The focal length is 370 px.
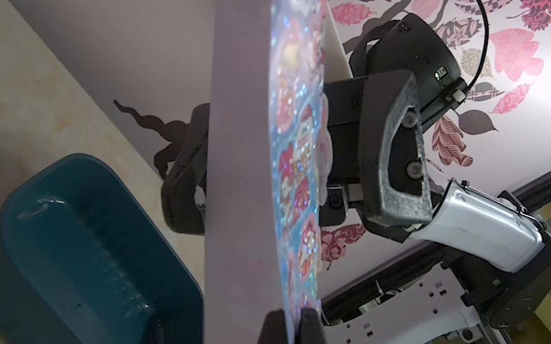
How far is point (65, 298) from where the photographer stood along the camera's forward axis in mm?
373

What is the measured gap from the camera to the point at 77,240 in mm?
417

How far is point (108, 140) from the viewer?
562 millimetres

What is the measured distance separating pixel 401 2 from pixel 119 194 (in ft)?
1.779

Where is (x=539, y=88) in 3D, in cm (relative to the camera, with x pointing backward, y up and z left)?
(-72.4, 16.4, -54.5)

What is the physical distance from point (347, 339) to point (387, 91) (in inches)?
16.70

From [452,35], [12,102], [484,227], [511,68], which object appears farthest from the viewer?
[511,68]

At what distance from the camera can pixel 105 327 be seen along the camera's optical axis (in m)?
0.403

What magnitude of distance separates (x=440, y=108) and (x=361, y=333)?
334 millimetres

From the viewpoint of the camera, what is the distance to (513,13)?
0.644m

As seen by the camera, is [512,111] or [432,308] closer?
[432,308]

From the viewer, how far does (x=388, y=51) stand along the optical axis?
0.790 feet

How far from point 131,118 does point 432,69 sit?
0.572 meters

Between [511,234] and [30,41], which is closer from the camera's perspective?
[511,234]

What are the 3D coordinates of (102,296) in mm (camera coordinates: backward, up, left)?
(-418, -122, 185)

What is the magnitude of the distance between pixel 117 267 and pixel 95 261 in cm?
2.7

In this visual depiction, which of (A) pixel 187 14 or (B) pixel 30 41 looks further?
(A) pixel 187 14

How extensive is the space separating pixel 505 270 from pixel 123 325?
41.3 centimetres

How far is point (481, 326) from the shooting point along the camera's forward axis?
0.446 metres

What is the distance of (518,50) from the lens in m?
0.682

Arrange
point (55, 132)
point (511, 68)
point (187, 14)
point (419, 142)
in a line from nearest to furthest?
point (419, 142) < point (55, 132) < point (187, 14) < point (511, 68)

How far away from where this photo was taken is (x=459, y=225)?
324 mm

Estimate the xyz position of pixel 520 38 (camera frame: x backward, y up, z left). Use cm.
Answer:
(-67.1, 24.3, -47.5)
